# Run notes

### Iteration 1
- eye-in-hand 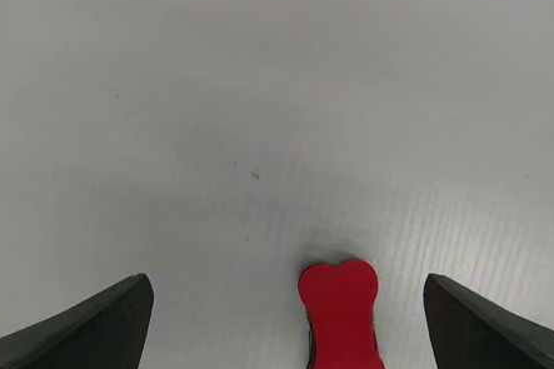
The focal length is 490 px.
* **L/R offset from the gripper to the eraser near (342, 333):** 1.0in right

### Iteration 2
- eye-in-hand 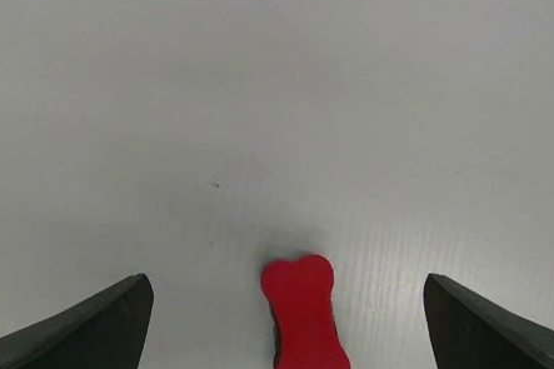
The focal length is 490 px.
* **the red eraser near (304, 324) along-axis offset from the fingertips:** 1.7in
